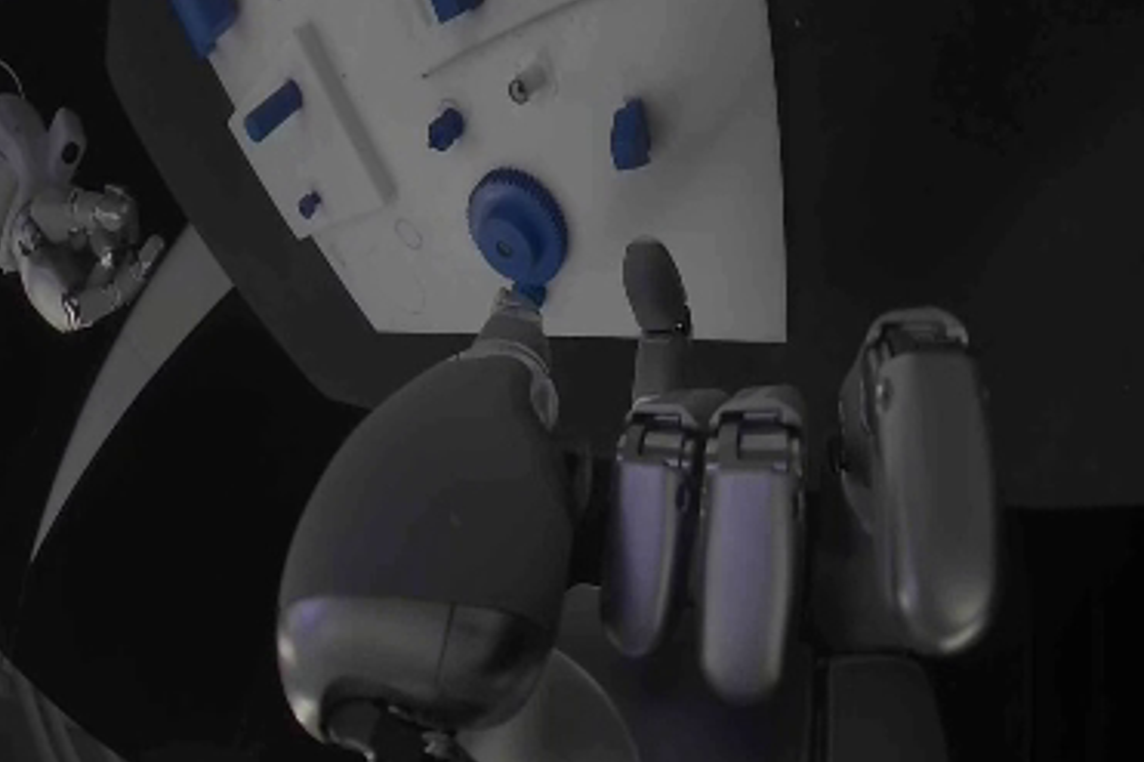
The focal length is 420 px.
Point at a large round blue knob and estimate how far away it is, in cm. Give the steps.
Pixel: (516, 223)
Edges: (477, 185), (560, 267)
Size in the image = √((560 - 477)² + (267 - 185)²) = 117 px
Actual size ≈ 5.9 cm
Distance = focal length × actual size / size in the image = 420 × 5.9 / 117 = 21.2 cm
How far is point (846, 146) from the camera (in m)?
0.148
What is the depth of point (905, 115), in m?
0.129
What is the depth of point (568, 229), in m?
0.229
